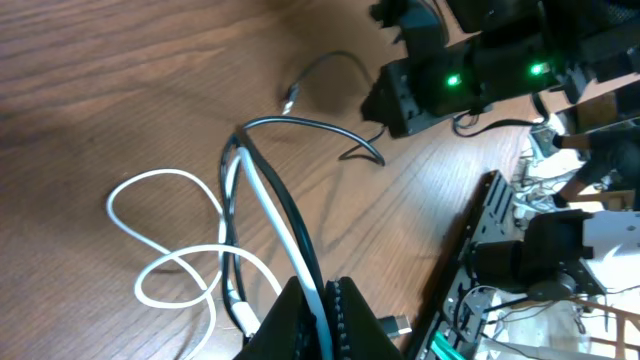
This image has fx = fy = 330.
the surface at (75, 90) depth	25.4 centimeters
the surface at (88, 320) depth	22.4 centimeters
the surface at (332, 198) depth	37.3 centimeters
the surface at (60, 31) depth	25.8 centimeters
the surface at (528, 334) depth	207.1 centimeters
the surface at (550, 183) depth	219.0 centimeters
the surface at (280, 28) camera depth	39.2 centimeters
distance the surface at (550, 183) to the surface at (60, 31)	261.8 centimeters
